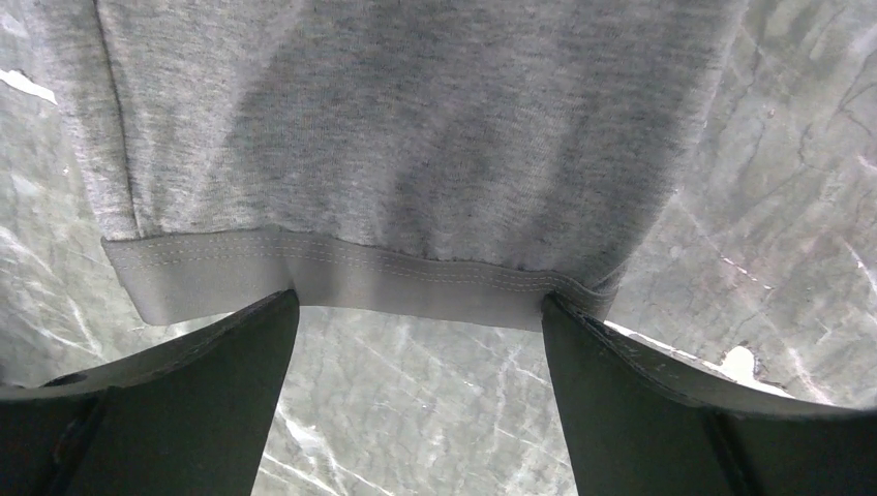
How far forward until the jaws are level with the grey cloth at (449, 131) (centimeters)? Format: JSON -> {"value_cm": 3}
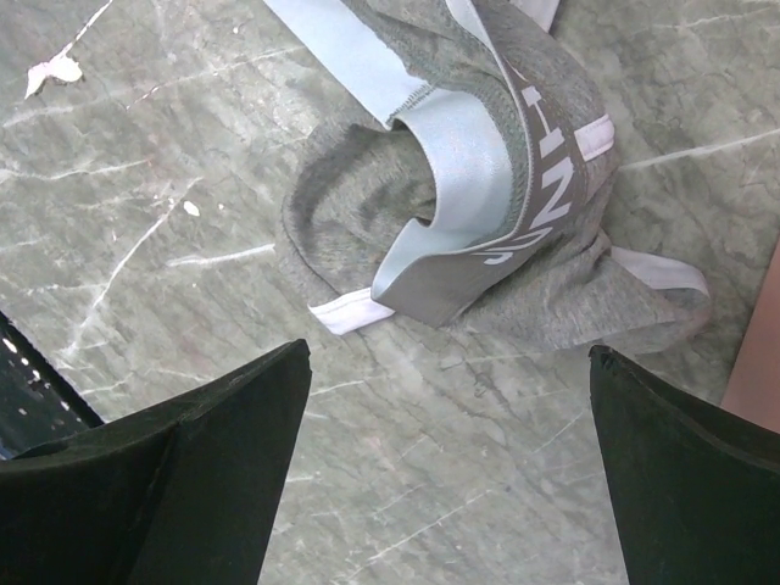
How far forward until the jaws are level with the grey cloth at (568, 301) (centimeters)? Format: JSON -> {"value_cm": 3}
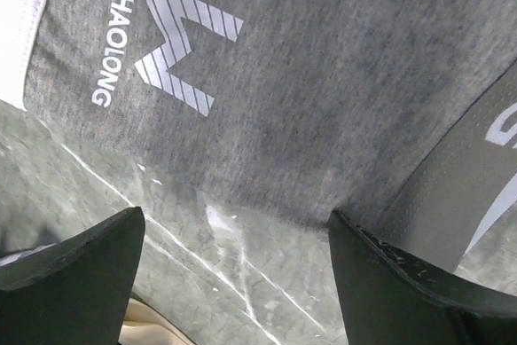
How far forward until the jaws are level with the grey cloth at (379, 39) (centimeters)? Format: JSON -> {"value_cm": 2}
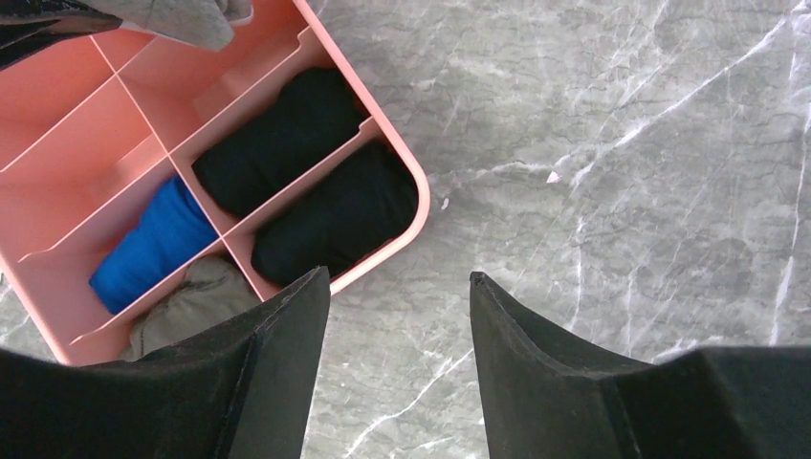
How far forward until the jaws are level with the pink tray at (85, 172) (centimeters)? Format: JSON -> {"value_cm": 15}
